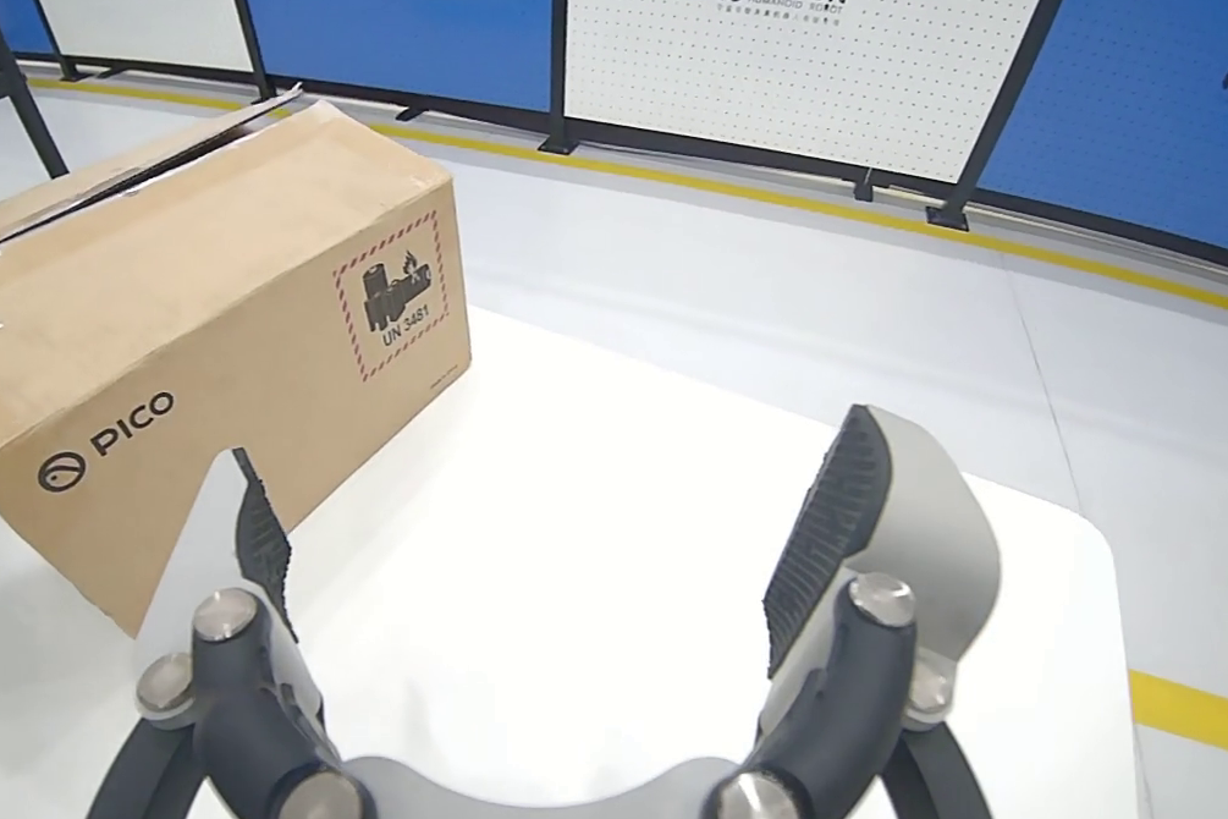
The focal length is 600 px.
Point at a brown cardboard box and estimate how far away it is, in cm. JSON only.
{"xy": [164, 307], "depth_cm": 27.8}
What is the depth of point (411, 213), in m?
0.370
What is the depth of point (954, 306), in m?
1.645
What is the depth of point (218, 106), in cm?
250.8
